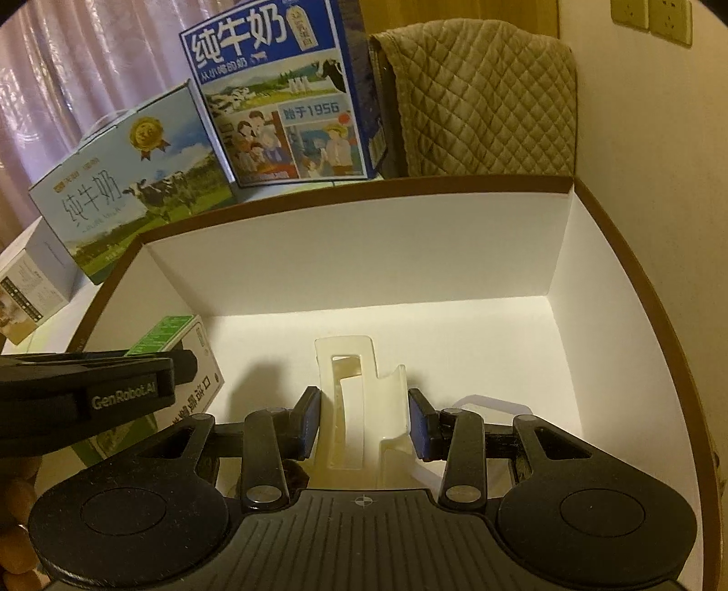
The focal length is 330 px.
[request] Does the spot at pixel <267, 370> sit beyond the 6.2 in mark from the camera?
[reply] yes
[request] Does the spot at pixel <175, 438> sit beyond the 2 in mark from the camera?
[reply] yes
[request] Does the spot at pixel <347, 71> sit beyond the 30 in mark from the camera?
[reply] no
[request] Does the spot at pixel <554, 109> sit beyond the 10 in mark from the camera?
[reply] yes
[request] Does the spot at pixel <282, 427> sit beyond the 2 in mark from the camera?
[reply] yes
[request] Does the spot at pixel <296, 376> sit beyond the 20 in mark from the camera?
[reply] no
